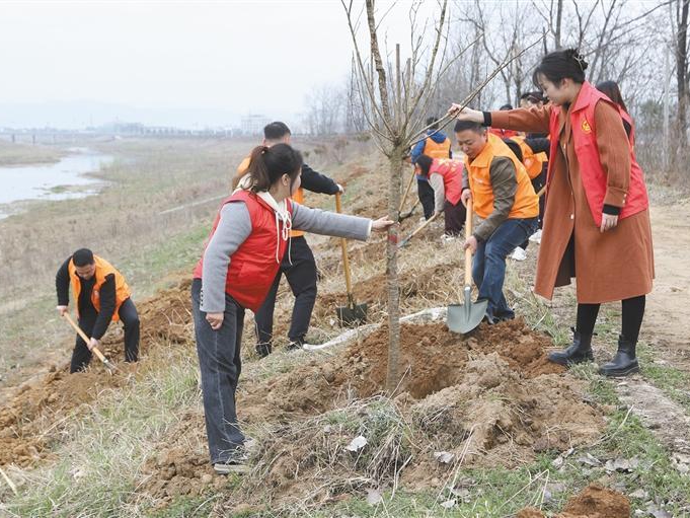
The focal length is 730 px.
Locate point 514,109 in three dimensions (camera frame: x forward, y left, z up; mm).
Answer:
(4302, -994, 875)

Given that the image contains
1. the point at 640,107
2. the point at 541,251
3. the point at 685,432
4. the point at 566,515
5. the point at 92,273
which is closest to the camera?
the point at 566,515

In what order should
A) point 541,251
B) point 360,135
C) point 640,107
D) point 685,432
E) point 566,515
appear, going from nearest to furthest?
point 566,515
point 685,432
point 541,251
point 360,135
point 640,107

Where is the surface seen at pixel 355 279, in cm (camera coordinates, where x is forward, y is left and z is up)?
(818, -11, -23)

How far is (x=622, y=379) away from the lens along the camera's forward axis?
400 centimetres

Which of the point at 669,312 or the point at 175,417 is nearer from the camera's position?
the point at 175,417

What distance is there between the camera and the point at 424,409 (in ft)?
11.9

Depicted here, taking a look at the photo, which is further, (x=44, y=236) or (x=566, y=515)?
(x=44, y=236)

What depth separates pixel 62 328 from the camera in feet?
38.4

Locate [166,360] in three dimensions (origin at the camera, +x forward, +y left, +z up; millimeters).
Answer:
(6597, 1622, -922)

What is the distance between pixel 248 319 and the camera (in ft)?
24.6

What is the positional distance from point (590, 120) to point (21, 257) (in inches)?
735

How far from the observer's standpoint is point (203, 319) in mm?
3685

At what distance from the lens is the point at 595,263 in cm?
388

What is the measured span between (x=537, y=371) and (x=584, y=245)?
789 millimetres

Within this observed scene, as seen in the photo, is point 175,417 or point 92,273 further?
point 92,273

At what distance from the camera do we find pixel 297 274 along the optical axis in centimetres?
568

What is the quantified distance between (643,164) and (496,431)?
14.2m

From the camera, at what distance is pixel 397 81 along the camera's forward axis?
3647 mm

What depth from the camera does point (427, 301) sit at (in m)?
6.01

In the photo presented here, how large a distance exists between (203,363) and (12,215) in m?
29.9

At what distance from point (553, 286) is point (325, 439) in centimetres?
154

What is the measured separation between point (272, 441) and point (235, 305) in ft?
2.33
